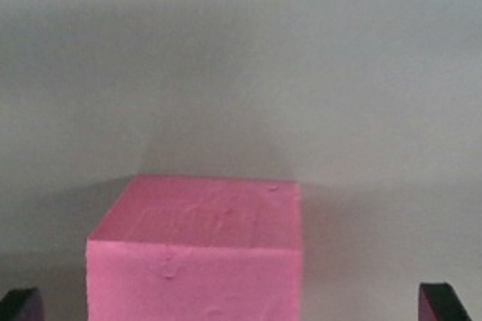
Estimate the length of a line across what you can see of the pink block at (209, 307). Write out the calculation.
Actual span ≈ 5.6 cm
Opposite edges: (88, 303), (296, 311)
Span in the image = √((296 − 88)² + (311 − 303)²) = 208 px
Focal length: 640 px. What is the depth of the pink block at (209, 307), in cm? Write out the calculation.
Depth = focal length × actual span / span in the image = 640 × 5.6 / 208 = 17.2 cm
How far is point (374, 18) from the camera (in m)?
0.225
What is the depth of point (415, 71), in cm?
22.7
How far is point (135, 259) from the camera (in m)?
0.167
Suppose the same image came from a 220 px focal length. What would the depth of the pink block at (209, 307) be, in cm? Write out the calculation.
Depth = focal length × actual span / span in the image = 220 × 5.6 / 208 = 5.9 cm
